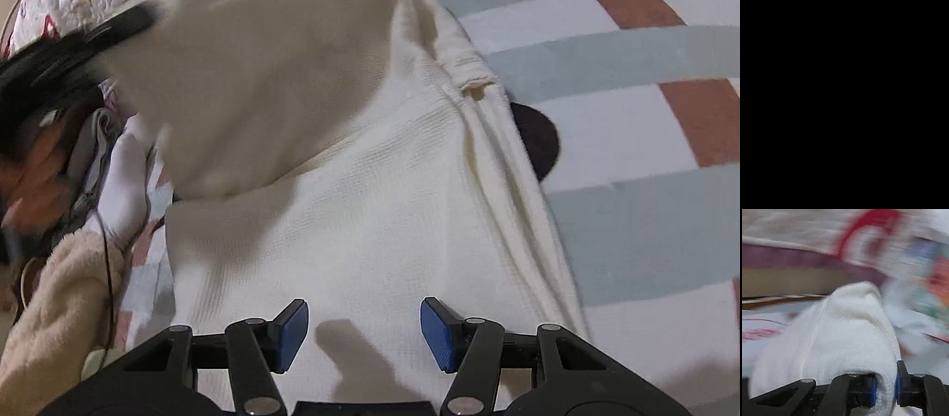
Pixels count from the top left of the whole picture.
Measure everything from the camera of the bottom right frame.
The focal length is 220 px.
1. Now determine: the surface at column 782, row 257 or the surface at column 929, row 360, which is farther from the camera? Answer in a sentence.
It would be the surface at column 929, row 360.
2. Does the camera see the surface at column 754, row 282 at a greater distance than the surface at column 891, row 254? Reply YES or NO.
NO
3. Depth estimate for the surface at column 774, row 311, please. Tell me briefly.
Depth: 445 mm.
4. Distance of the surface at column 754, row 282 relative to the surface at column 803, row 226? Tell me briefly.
About 151 mm, straight-line.
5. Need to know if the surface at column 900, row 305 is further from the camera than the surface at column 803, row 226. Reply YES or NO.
YES
